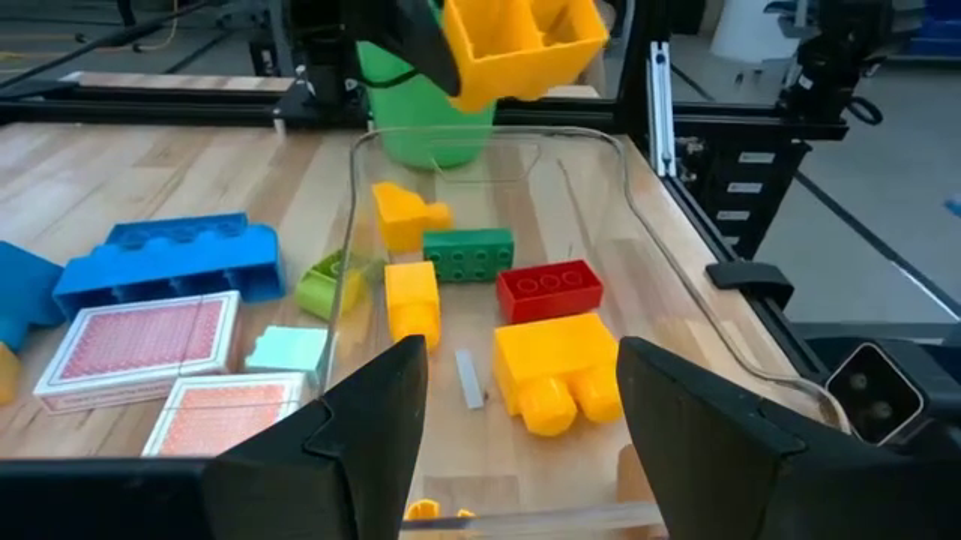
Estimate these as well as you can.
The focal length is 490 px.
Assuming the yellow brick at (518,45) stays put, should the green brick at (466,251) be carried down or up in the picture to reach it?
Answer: up
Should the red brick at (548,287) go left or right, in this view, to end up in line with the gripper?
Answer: left
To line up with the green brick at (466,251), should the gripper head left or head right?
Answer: left
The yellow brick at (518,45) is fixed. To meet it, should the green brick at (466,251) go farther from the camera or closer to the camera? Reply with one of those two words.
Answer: closer
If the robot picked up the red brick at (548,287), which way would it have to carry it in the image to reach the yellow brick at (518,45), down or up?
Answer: up
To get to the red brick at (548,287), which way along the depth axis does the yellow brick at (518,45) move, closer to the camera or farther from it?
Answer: farther
